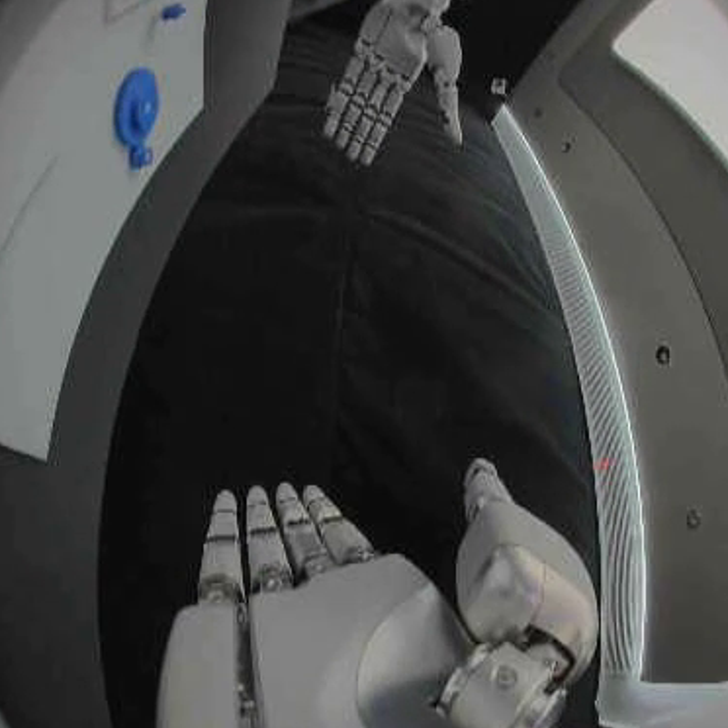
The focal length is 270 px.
estimated depth of the spot at [488, 335] = 93.4 cm
depth to the spot at [574, 456] = 86.7 cm
camera distance difference the spot at [443, 290] vs the spot at [468, 390] = 13.8 cm
dist the spot at [468, 390] to the spot at [488, 335] = 24.7 cm
the spot at [517, 425] camera distance = 81.7 cm
the spot at [507, 368] distance from viewpoint = 90.3 cm
the spot at [543, 496] z distance from camera = 74.2 cm
true distance the spot at [517, 425] to the spot at [443, 290] = 47.9 cm
